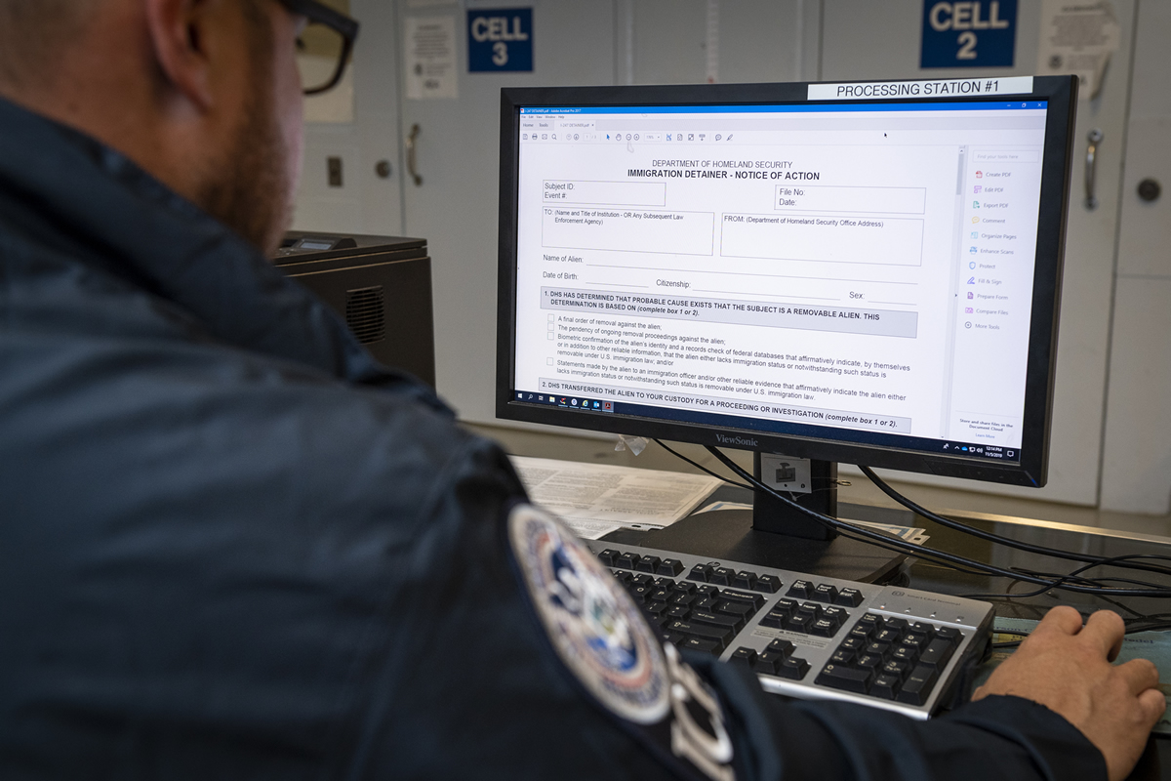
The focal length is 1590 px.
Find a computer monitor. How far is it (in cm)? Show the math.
Position in the image: (791, 269)
Edge pixels: (502, 256), (1059, 283)
Size in pixels = sqrt((1059 - 502)^2 + (283 - 256)^2) = 558 px
Actual size: about 46.6 cm
Depth = focal length * actual size / size in pixels = 1590 * 46.6 / 558 = 132.8 cm
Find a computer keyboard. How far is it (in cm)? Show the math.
Position in the image: (809, 626)
Edge pixels: (591, 548), (978, 657)
Size in pixels = sqrt((978 - 591)^2 + (657 - 548)^2) = 402 px
Actual size: about 30.1 cm
Depth = focal length * actual size / size in pixels = 1590 * 30.1 / 402 = 119.1 cm
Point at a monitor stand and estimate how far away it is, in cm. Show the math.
Position in the image: (779, 535)
Edge pixels: (608, 535), (906, 556)
Size in pixels = sqrt((906 - 608)^2 + (556 - 535)^2) = 299 px
Actual size: about 26.4 cm
Depth = focal length * actual size / size in pixels = 1590 * 26.4 / 299 = 140.4 cm
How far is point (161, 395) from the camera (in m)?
0.811
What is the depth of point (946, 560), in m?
1.370
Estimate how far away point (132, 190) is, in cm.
88.4
